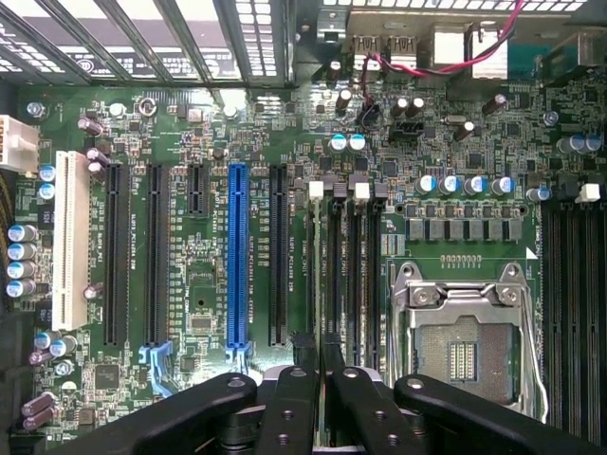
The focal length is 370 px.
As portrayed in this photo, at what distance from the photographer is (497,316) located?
190 millimetres

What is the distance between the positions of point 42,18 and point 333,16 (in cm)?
11.5

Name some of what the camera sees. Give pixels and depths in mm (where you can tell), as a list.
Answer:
- end latches (360,189): 177 mm
- CPU socket (464,346): 193 mm
- ram (318,348)

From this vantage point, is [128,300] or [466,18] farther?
[128,300]

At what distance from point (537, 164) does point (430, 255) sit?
0.253ft

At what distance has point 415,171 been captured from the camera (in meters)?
0.197

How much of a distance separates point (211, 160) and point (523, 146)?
0.545 ft

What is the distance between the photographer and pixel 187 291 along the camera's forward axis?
7.55 inches

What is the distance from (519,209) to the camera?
19.8 cm

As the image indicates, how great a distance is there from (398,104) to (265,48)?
2.82 inches

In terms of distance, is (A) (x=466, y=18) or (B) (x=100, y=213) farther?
(B) (x=100, y=213)

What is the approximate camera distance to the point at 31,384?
0.185 meters

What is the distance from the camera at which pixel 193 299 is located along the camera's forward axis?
0.192 m

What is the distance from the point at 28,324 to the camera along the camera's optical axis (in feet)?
0.596

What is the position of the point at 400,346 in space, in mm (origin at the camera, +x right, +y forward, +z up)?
(50, 192, -59)

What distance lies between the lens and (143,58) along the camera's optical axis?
0.168 metres

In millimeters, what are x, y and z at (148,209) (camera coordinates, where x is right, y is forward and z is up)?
(-79, 190, 11)
